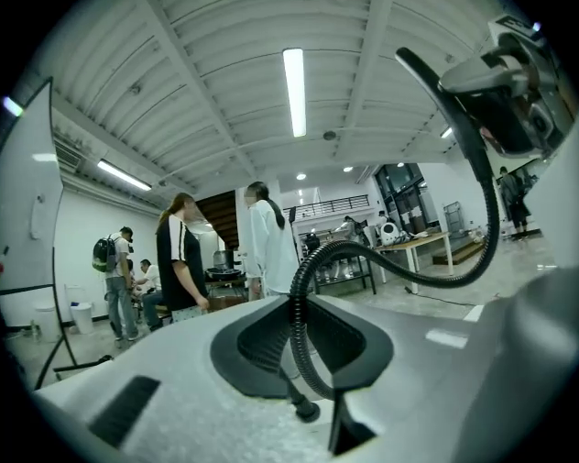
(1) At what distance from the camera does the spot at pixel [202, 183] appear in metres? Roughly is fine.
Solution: 2.9 m
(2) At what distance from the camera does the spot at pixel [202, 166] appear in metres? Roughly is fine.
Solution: 2.4 m
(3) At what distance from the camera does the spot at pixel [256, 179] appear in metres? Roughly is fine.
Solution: 2.9 m
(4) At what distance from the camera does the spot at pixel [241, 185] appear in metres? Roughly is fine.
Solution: 3.0 m
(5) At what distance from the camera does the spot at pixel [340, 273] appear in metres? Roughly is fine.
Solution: 2.3 m
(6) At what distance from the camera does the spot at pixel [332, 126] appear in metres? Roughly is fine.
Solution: 1.9 m
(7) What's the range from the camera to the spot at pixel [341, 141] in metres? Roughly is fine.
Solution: 2.3 m
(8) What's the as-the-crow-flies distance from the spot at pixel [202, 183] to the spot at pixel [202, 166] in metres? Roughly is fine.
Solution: 0.7 m
